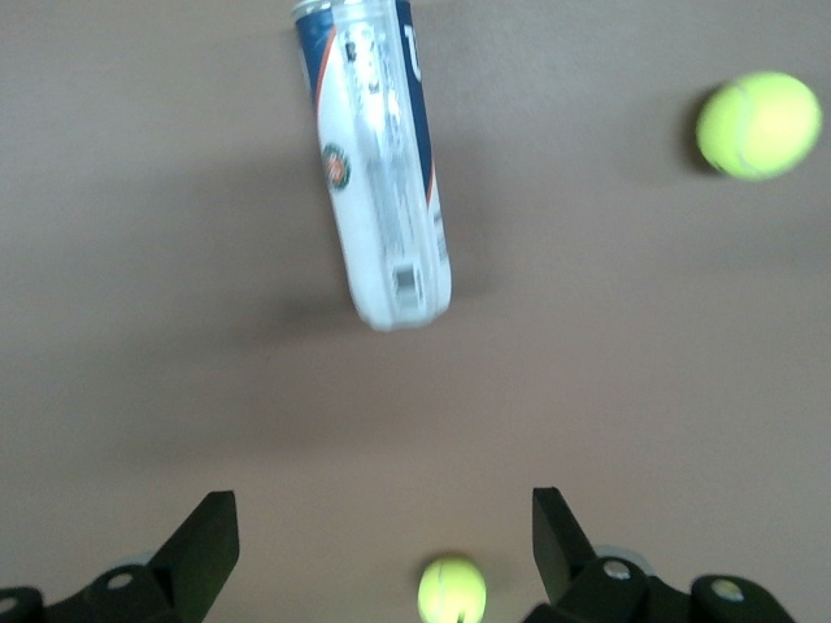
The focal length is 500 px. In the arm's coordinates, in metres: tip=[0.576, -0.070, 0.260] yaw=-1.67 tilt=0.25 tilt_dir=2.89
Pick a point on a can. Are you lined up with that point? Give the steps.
Can: pixel (361, 68)
Spot straight below the gripper: (409, 301)
Gap right in the image ≈ -0.024 m
Gap up in the image ≈ 0.144 m
Image right, in the arm's axes = (cos(yaw), sin(yaw)) = (cos(-1.67), sin(-1.67)) = (-0.099, -0.995)
Image up, in the arm's axes = (-sin(yaw), cos(yaw)) = (0.995, -0.099)
Move = gap right × image right + gap up × image up = -0.024 × (-0.099, -0.995) + 0.144 × (0.995, -0.099) = (0.146, 0.010) m
Target = tip + move = (0.576, -0.070) + (0.146, 0.010) = (0.722, -0.060) m
Distance to move = √(0.146² + 0.010²) = 0.146 m
Lined up (within 0.02 m)? 0.146 ≥ 0.02, so no
